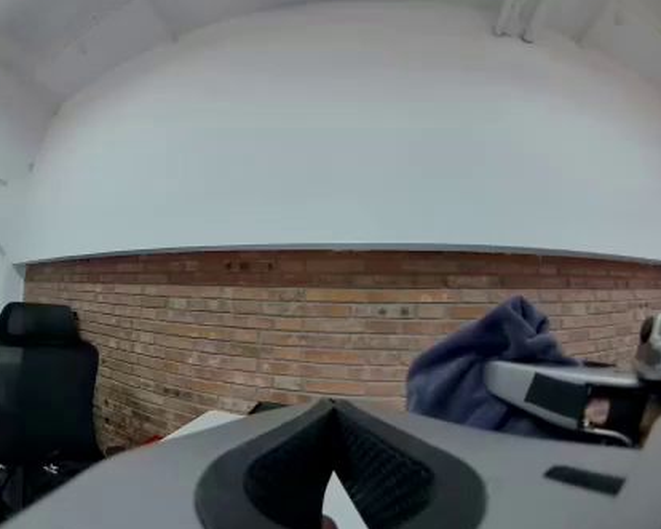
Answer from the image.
1. What is the depth value of the spot at pixel column 486, row 93? [cm] Answer in JSON.
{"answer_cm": 86.5}
2. What's the depth of the cloth @ column 476, row 363 in this frame? [cm] Answer in JSON.
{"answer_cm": 14.4}
3. Any idea how far the spot at pixel column 431, row 190 is from the cloth @ column 476, row 363? [cm] Answer in JSON.
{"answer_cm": 78.9}
4. From this vantage point, how far off is the spot at pixel column 313, row 83? [cm] Answer in JSON.
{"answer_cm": 97.2}
5. For this image, determine the depth of the spot at pixel column 490, row 382. [cm] Answer in JSON.
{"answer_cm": 13.2}
6. Find the distance between the spot at pixel column 232, row 403 and the spot at pixel column 350, row 357. [cm] Answer in JSON.
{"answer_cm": 54.3}
7. Give the depth of the spot at pixel column 350, row 357 relative to the camera. [cm] Answer in JSON.
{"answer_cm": 87.0}
8. For this image, determine the depth of the spot at pixel column 232, row 403. [cm] Answer in JSON.
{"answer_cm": 88.0}
